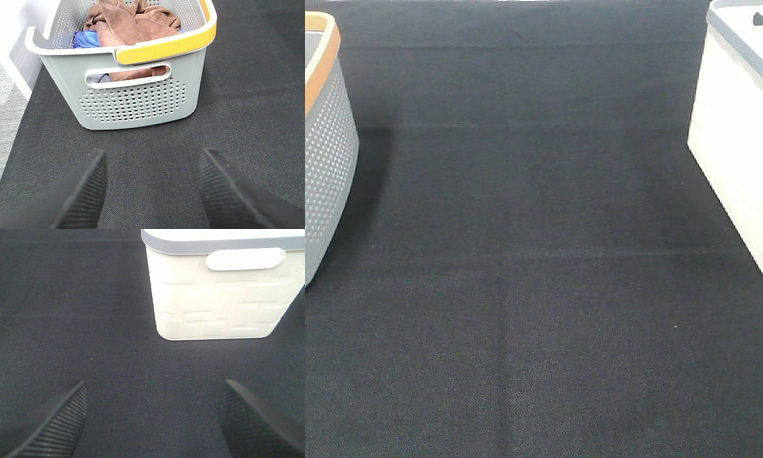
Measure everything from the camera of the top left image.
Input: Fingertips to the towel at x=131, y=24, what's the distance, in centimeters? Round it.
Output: I estimate 44 centimeters.
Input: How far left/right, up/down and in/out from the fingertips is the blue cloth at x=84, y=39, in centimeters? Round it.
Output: 14 centimeters to the left, 2 centimeters up and 42 centimeters forward, gripper frame.
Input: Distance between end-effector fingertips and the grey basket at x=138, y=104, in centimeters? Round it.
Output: Estimated at 27 centimeters.
